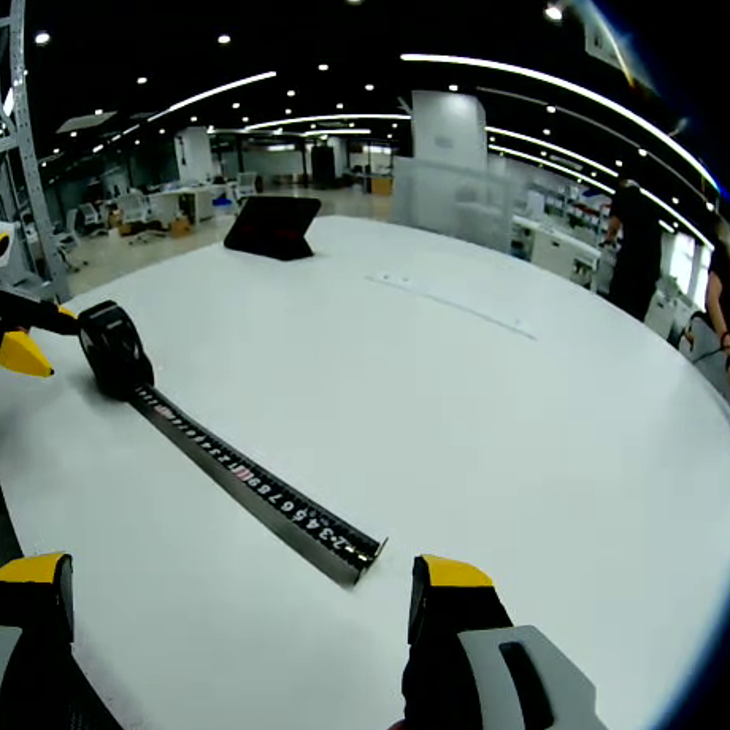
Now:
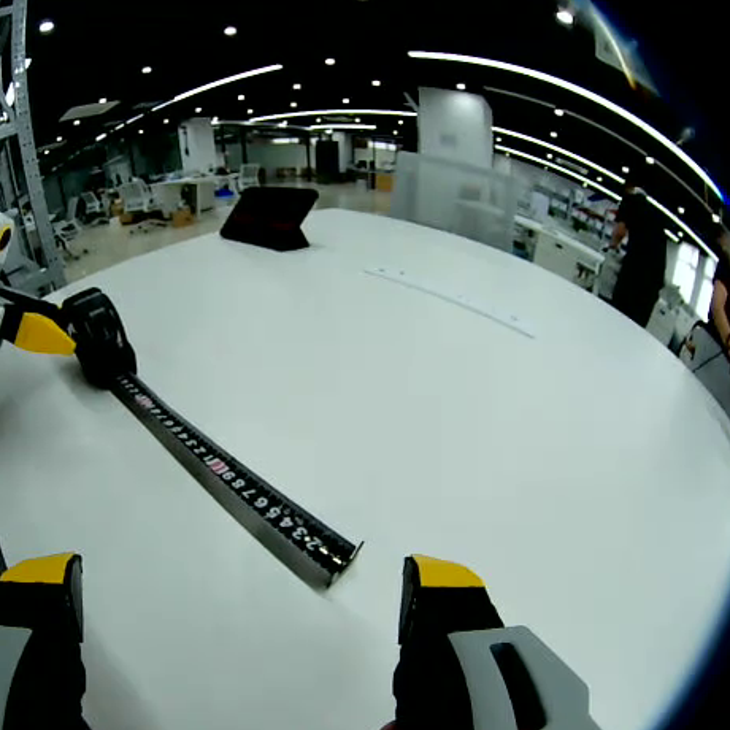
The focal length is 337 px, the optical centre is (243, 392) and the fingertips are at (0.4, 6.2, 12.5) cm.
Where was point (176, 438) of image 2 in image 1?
[199, 447]
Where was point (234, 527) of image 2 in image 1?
[257, 530]
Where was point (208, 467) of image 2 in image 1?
[233, 474]
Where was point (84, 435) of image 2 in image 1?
[101, 444]
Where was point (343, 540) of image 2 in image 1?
[367, 538]
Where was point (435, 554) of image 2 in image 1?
[445, 554]
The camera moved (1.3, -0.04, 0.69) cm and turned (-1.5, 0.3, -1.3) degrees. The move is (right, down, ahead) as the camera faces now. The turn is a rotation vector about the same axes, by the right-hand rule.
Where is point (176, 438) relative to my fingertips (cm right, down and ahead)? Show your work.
Same point in image 1: (199, 447)
Lens distortion: small
Without the rotation = (199, 447) rotated by (1.5, -0.3, 1.3) degrees = (196, 437)
Disparity in x = 196 - 176 = 20 px
Pixels from centre = 196 - 243 = -47 px
Depth = (focal length * move right - pixels from centre * move ahead) / disparity = (337 * 1.3 - (-47) * 0.69) / 20 = (438.1 - (-32.43)) / 20 = 470.53 / 20 = 23.5 cm
Right of the camera = (x - centre x) * depth / focal length = (176 - 243) * 23.5 / 337 = -4.7 cm
Down from the camera = (y - centre y) * depth / focal length = (438 - 392) * 23.5 / 337 = 3.2 cm
From the fingertips = (right, down, depth) - fingertips = (-4.7, 3.2, 23.5) - (0.4, 6.2, 12.5) = (-5.1, -3.0, 11.0) cm
Between the fingers? no
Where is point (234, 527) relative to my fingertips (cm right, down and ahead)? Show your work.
Same point in image 1: (257, 530)
Lens distortion: too large to triangulate
Estimated depth: about 18.5 cm
Right of the camera: about -0.5 cm
Down from the camera: about 7.9 cm
From the fingertips = (right, down, depth) - fingertips = (-0.5, 7.9, 18.5) - (0.4, 6.2, 12.5) = (-0.9, 1.7, 6.0) cm
Between the fingers? no
